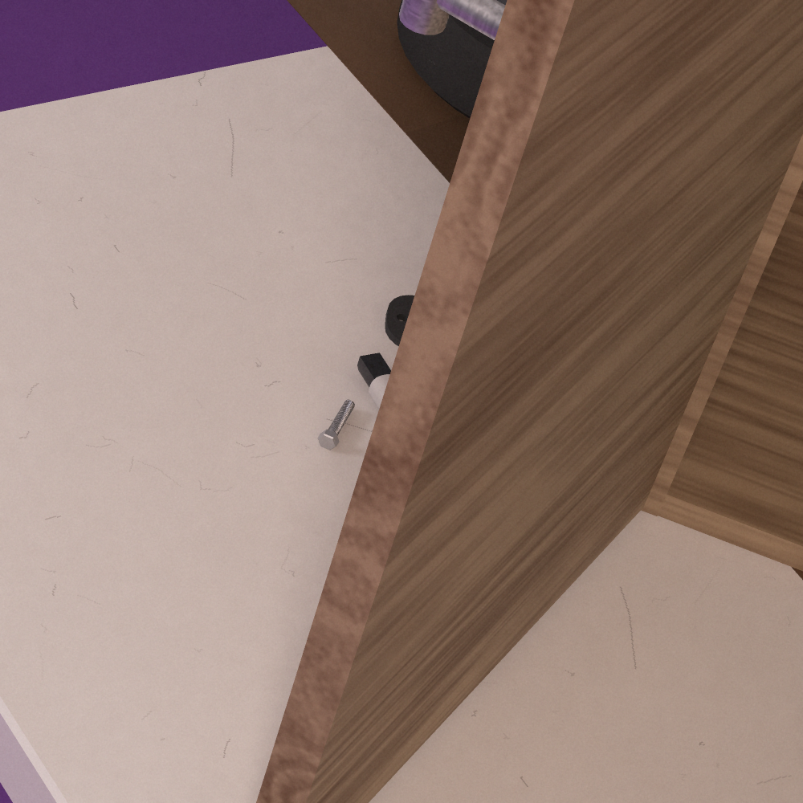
Can you tell how far the point at (537, 261) is from the camera? Answer: about 59.3 cm
Can you tell how far the bolt at pixel (336, 426) is from the camera? Answer: about 87.0 cm
Can you tell how far the point at (359, 667) is from the camera? Answer: about 65.8 cm
Can you tell how far the point at (798, 269) is from the camera? Answer: about 98.5 cm
Can you tell how far the point at (800, 580) is from the camera? Answer: about 87.5 cm
Can you tell how far the point at (321, 487) is from the camera? Answer: about 85.4 cm
Measure the straight-line distance from the point at (359, 667) to the bolt at pixel (336, 426). Answer: about 22.0 cm
